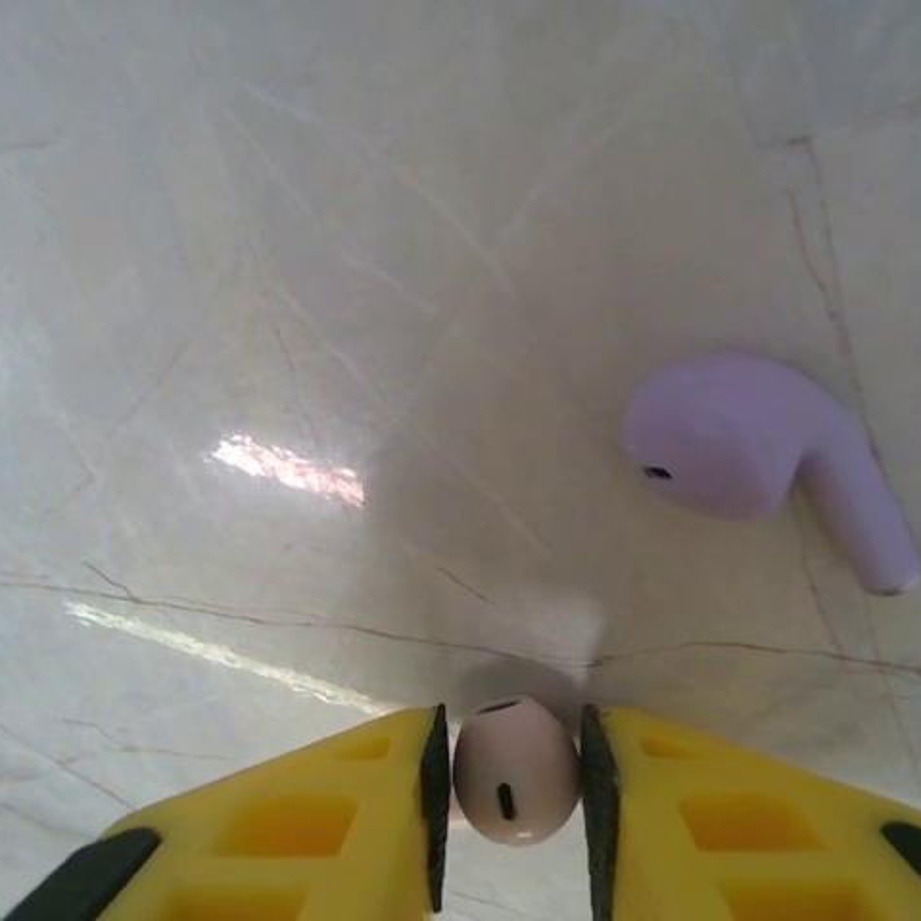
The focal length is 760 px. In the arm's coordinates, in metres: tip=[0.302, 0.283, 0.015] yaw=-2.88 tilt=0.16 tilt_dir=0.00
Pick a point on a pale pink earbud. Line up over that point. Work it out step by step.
Pale pink earbud: at (513, 753)
Spot straight below the gripper: (513, 747)
Offset right in the image ≈ 0.001 m
Offset up in the image ≈ 0.004 m
Image right, in the arm's axes = (cos(yaw), sin(yaw)) = (cos(-2.88), sin(-2.88)) = (-0.966, -0.259)
Image up, in the arm's axes = (-sin(yaw), cos(yaw)) = (0.259, -0.966)
Move = offset right × image right + offset up × image up = 0.001 × (-0.966, -0.259) + 0.004 × (0.259, -0.966) = (0.000, -0.004) m
Target = tip + move = (0.302, 0.283) + (0.000, -0.004) = (0.302, 0.279) m
Distance to move = √(0.000² + (-0.004)²) = 0.004 m
Lined up before moving (within 0.02 m)? 0.004 < 0.02, so yes
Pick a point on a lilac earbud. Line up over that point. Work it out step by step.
Lilac earbud: at (760, 451)
Spot straight below the gripper: (513, 747)
Offset right in the image ≈ 0.023 m
Offset up in the image ≈ 0.044 m
Image right, in the arm's axes = (cos(yaw), sin(yaw)) = (cos(-2.88), sin(-2.88)) = (-0.966, -0.259)
Image up, in the arm's axes = (-sin(yaw), cos(yaw)) = (0.259, -0.966)
Move = offset right × image right + offset up × image up = 0.023 × (-0.966, -0.259) + 0.044 × (0.259, -0.966) = (-0.011, -0.048) m
Target = tip + move = (0.302, 0.283) + (-0.011, -0.048) = (0.291, 0.235) m
Distance to move = √((-0.011)² + (-0.048)²) = 0.049 m
Lined up before moving (within 0.02 m)? 0.049 ≥ 0.02, so no
